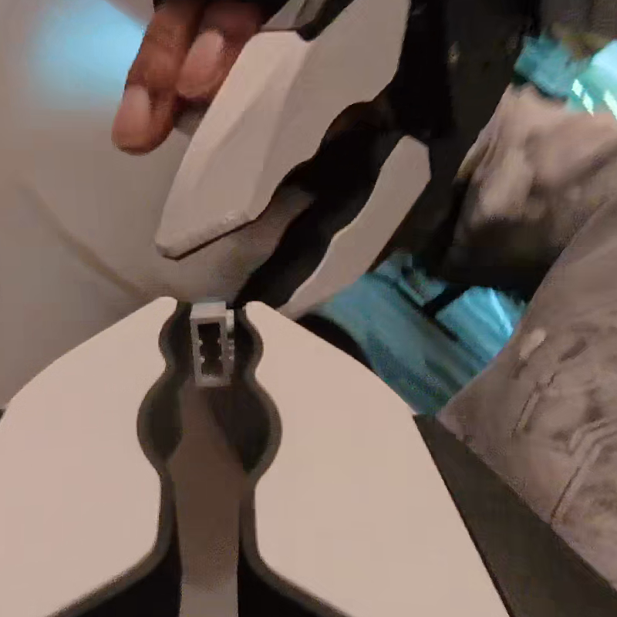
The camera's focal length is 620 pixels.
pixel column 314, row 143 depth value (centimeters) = 16
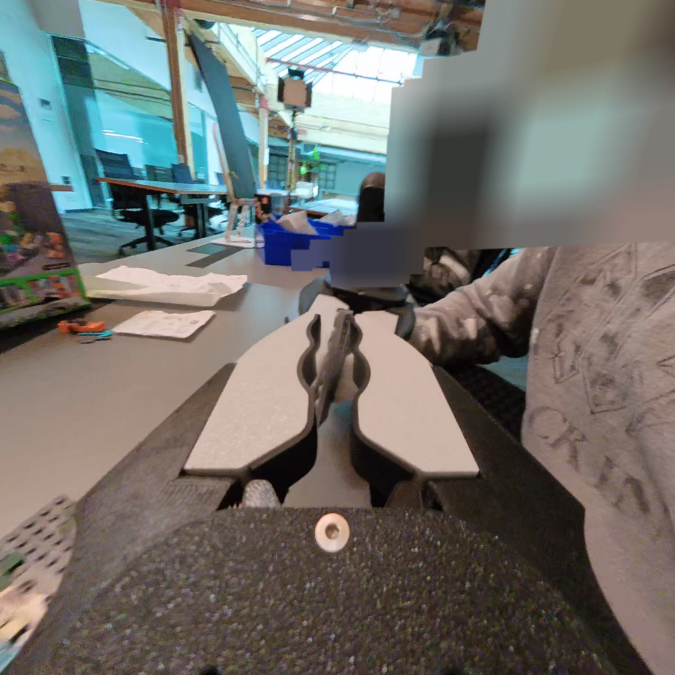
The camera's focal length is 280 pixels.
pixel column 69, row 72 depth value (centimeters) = 433
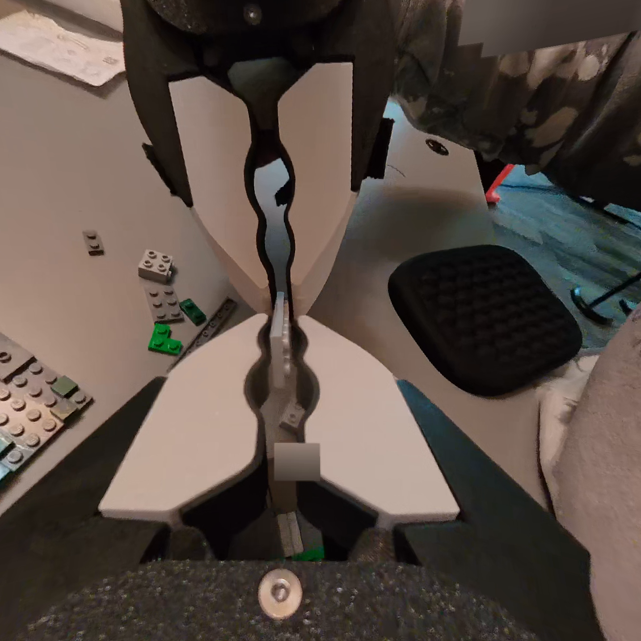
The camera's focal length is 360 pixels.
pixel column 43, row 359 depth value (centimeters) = 16
